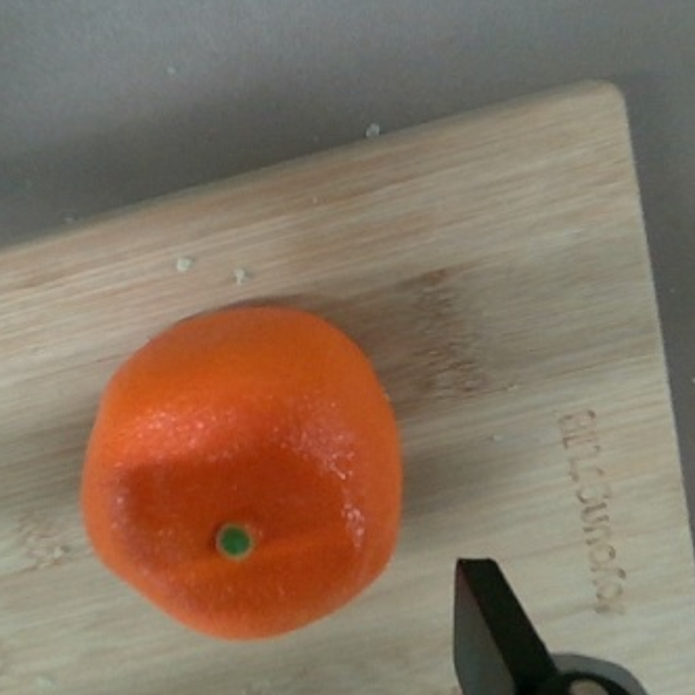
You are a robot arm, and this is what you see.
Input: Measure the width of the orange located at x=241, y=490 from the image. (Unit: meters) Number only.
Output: 0.070
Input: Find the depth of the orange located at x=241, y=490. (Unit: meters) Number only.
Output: 0.166
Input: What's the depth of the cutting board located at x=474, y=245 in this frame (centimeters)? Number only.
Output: 20.7
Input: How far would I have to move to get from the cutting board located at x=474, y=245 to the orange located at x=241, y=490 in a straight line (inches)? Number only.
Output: 3.4
